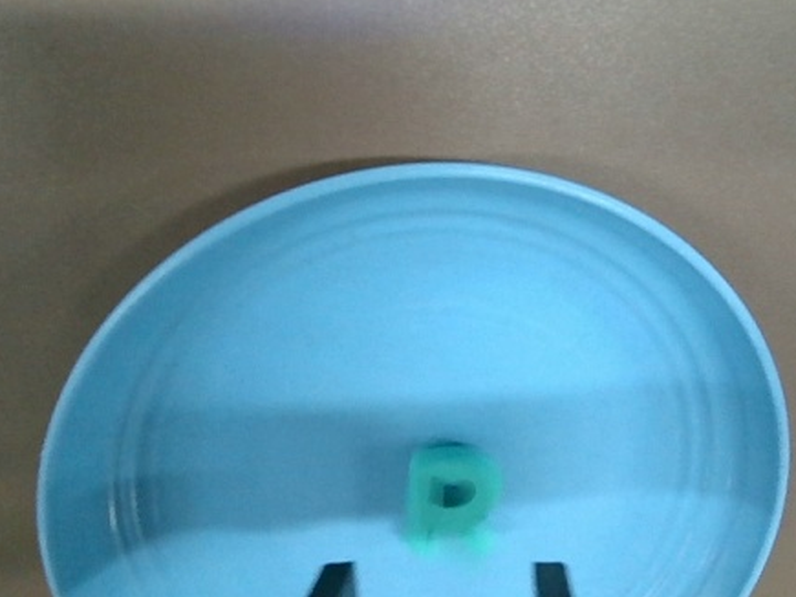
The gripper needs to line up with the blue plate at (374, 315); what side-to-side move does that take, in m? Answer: left 0.019 m
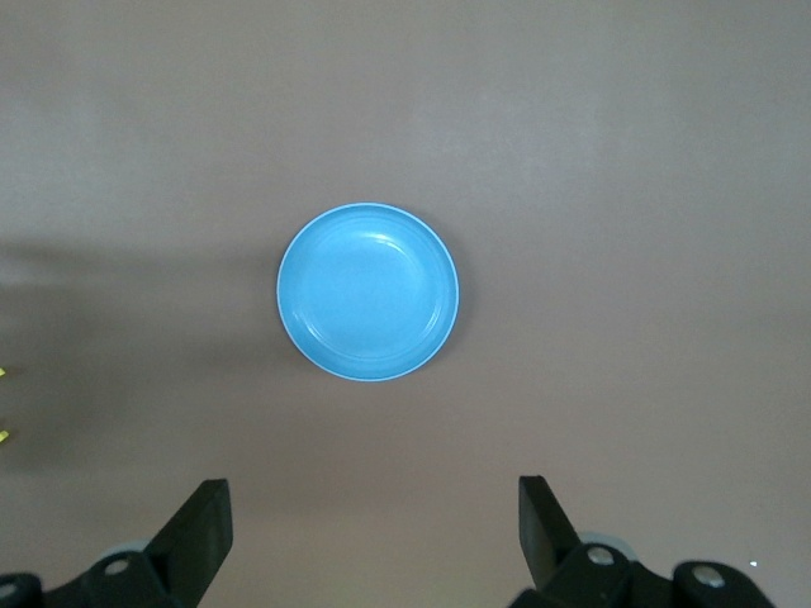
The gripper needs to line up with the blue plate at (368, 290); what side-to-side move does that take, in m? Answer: left 0.031 m
